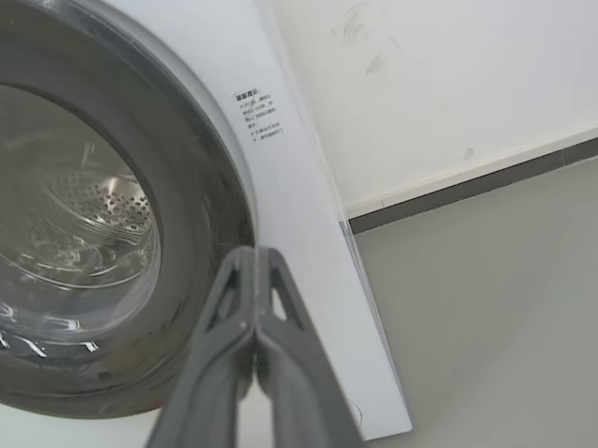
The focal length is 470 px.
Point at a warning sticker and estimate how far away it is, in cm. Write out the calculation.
Location: (254, 100)
Edge pixels: (250, 89), (269, 137)
Span in pixels = sqrt((269 - 250)**2 + (137 - 89)**2) = 52 px
True span ~ 4.7 cm
Distance = focal length * true span / span in pixels = 470 * 4.7 / 52 = 42.5 cm
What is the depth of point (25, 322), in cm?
59.2
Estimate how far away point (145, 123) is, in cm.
37.8
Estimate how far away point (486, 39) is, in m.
0.94
